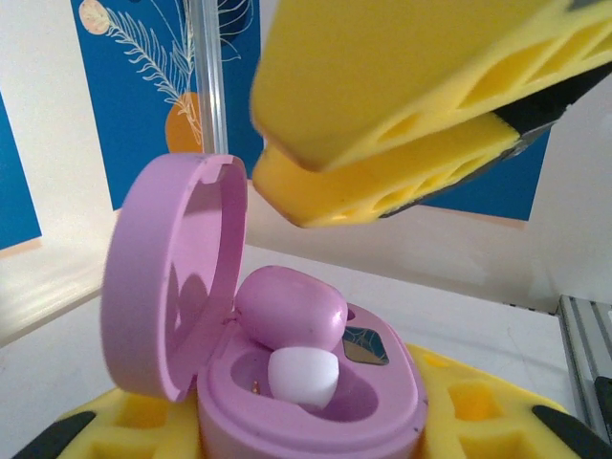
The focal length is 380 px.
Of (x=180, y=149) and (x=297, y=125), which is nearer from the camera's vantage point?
(x=297, y=125)

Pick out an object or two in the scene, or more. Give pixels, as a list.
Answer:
- purplish-pink charging case (315, 411)

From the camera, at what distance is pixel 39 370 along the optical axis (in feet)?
1.574

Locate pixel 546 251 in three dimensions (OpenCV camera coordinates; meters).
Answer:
(0.413, 0.042, 0.643)

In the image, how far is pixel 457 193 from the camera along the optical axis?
0.676 metres

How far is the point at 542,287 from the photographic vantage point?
665mm

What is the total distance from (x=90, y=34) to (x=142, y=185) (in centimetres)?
66.9

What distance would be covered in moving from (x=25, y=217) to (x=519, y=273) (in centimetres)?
81.2

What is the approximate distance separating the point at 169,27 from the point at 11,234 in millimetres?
462

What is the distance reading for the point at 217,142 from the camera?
856mm

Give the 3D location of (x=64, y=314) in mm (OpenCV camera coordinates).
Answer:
(-385, 138, 592)

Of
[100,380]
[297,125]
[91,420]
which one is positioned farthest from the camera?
[100,380]

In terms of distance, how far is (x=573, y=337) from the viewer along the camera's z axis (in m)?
0.546

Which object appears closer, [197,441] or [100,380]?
[197,441]

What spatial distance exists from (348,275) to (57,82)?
0.566 meters

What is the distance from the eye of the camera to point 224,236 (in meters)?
0.125

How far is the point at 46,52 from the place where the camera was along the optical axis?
1.738 ft

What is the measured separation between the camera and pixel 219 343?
0.089m
